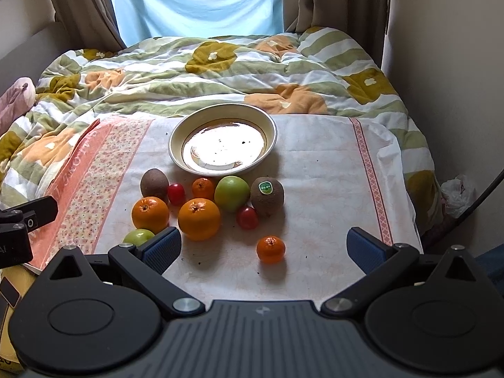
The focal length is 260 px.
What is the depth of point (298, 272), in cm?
32.5
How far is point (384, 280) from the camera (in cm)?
6.7
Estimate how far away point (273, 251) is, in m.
0.32
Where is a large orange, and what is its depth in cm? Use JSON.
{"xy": [199, 218], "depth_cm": 34.0}
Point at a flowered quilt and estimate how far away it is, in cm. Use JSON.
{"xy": [317, 71], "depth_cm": 97.6}
